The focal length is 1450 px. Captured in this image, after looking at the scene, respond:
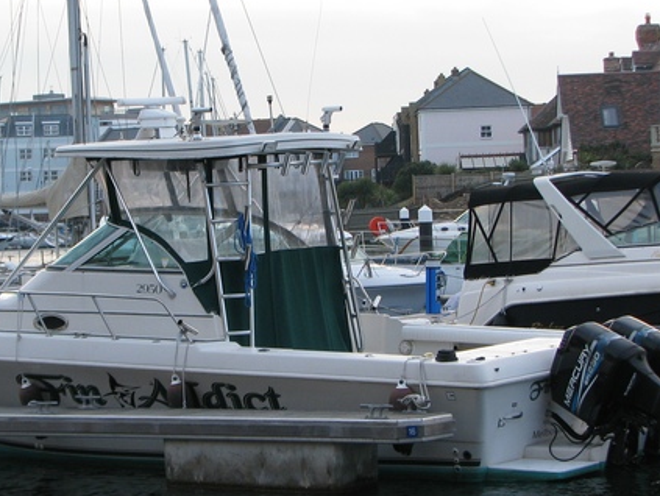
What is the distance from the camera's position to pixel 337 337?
13.7 meters

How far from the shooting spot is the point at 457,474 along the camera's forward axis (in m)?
12.4

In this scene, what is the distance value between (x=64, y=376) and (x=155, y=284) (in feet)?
3.91

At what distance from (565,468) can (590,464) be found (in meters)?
0.27

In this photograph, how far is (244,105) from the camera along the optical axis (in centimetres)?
1830

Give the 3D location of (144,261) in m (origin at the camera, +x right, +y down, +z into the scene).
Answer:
(-1.71, 0.12, 13.30)

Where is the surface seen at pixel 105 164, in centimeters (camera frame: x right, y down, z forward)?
(-211, -79, 1353)

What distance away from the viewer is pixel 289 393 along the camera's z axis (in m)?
12.5

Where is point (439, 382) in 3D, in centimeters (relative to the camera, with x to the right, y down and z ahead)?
(89, 111, 1197)

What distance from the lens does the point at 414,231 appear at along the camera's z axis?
41.4 metres

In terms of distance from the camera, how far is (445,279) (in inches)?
1059

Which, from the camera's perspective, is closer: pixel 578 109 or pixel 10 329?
pixel 10 329

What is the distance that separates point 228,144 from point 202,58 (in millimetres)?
12817

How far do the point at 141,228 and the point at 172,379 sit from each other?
1.52m

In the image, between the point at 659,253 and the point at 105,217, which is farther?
the point at 659,253

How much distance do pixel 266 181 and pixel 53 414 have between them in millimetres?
2837

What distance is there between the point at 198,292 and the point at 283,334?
0.86 metres

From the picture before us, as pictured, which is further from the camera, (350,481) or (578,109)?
(578,109)

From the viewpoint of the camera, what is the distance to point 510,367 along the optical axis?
12.2 metres

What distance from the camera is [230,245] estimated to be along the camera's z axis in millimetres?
13192

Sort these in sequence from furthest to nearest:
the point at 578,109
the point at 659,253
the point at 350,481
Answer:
1. the point at 578,109
2. the point at 659,253
3. the point at 350,481

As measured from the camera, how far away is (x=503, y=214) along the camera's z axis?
20.3m

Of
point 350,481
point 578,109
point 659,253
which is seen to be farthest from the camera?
point 578,109
